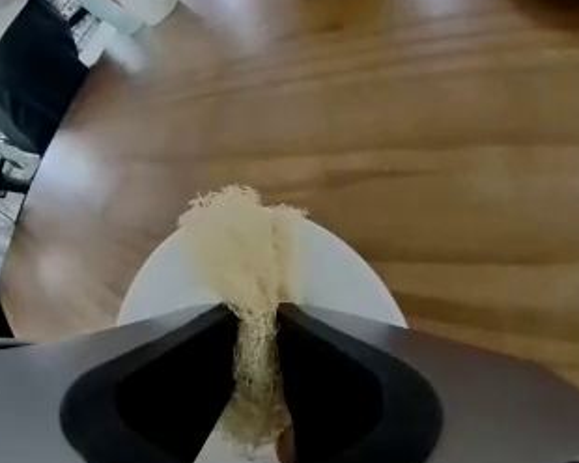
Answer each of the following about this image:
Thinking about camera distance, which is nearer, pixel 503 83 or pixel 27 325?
pixel 503 83

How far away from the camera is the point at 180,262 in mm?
139

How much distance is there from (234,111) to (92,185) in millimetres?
170

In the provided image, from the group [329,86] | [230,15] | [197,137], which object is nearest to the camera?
[329,86]

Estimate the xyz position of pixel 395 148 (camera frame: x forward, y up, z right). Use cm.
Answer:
(11.7, 3.5, 4.7)

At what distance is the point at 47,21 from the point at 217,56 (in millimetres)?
714

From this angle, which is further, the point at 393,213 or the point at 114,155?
the point at 114,155

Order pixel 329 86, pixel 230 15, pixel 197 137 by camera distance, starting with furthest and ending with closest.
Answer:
1. pixel 230 15
2. pixel 197 137
3. pixel 329 86

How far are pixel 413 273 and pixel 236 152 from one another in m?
0.112

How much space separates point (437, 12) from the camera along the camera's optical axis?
0.118m

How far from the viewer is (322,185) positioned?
12.9cm

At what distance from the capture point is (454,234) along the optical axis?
100 millimetres

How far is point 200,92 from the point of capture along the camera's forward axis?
0.191m

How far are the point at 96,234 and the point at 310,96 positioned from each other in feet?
0.650

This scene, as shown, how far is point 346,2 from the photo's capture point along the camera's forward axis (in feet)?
0.489

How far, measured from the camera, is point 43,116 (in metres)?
0.596

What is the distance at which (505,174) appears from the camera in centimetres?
9.5

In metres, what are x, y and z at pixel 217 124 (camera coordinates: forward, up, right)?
(0.172, 0.069, -0.047)

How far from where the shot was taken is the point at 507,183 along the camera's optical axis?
9.4 cm

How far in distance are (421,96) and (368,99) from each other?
2.5cm

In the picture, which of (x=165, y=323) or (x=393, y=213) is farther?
(x=393, y=213)

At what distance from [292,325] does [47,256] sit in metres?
0.286

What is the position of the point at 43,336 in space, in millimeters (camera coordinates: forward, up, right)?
(207, -109, -218)
